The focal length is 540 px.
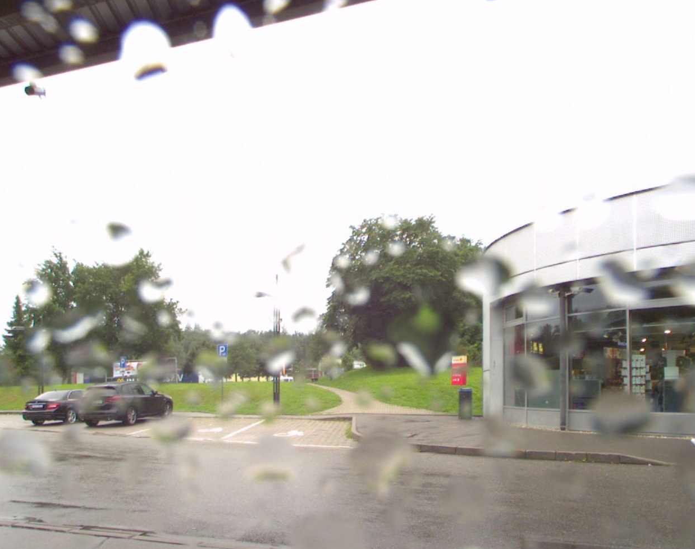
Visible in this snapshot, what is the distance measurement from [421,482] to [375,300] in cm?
3786

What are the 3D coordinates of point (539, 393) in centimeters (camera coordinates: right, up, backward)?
(516, -318, -1480)

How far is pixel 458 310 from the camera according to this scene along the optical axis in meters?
43.8

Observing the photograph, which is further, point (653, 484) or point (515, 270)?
point (515, 270)

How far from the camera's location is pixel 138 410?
65.6ft

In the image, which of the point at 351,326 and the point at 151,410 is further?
the point at 351,326

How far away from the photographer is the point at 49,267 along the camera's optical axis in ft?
169

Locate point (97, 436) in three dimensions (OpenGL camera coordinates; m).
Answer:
(-7.56, -4.74, -15.38)

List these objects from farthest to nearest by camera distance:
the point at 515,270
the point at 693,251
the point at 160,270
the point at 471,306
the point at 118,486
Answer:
the point at 160,270, the point at 471,306, the point at 515,270, the point at 693,251, the point at 118,486

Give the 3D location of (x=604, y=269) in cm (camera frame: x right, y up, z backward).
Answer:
(596, 4, -1342)

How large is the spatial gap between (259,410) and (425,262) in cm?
2448

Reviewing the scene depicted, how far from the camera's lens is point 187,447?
39.9 ft

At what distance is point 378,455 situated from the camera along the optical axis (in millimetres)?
10341

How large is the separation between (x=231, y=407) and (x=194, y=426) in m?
7.60

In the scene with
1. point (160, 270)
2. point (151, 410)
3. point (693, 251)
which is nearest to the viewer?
point (693, 251)

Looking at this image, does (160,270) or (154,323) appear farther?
(160,270)

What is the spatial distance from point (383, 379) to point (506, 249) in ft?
65.3

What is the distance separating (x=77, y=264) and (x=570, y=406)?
152ft

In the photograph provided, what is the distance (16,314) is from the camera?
4569cm

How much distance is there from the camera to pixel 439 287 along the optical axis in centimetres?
5093

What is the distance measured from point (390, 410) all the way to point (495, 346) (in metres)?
5.39

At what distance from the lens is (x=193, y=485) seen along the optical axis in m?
7.46

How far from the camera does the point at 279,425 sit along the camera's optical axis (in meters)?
17.6
